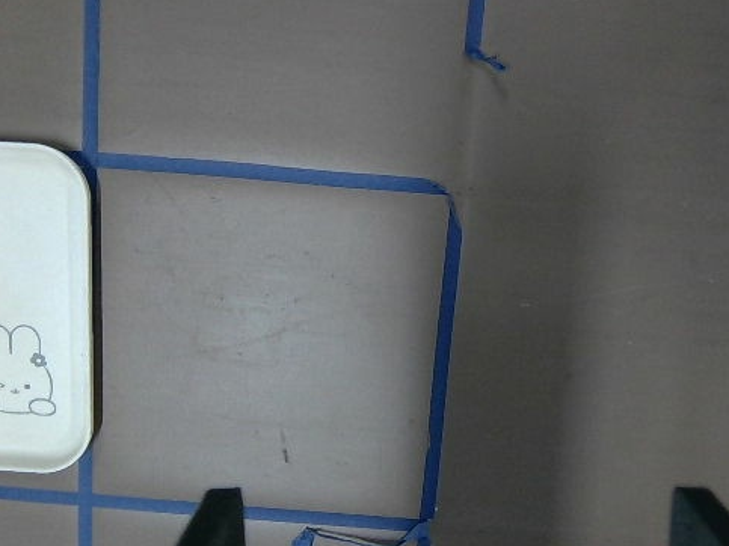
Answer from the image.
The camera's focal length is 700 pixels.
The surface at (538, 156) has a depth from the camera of 0.442 m.
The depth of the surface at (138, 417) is 0.494 m.
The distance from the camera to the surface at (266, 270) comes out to 0.469 m.
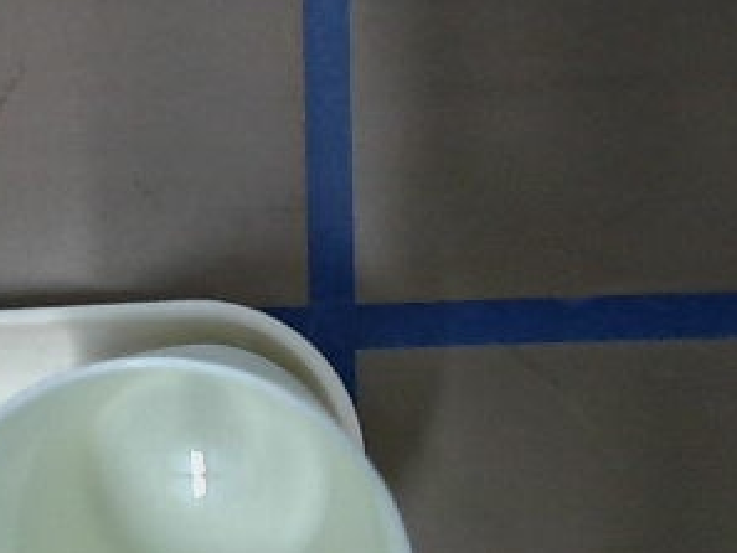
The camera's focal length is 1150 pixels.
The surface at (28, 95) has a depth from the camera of 0.241 m.
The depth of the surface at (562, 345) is 0.251 m.
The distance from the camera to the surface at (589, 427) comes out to 0.252 m.
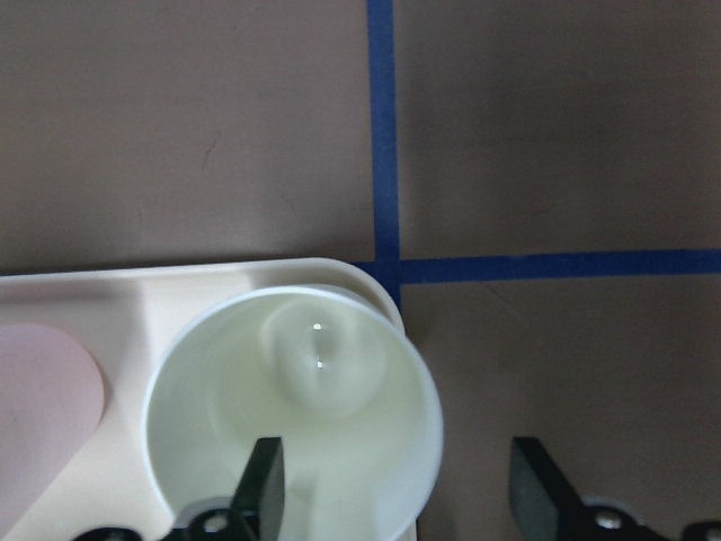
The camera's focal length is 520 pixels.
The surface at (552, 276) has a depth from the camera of 0.210 m.
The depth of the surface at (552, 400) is 0.216 m.
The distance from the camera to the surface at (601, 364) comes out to 0.213 m.
